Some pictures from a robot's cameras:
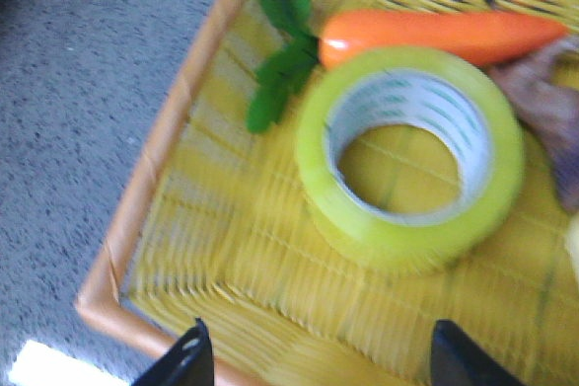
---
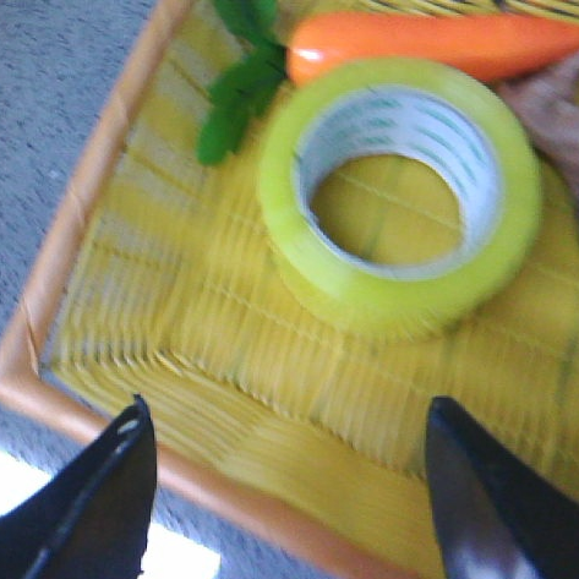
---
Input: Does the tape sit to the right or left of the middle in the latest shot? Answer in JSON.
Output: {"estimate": "right"}
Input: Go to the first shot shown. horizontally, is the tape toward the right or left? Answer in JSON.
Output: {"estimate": "right"}
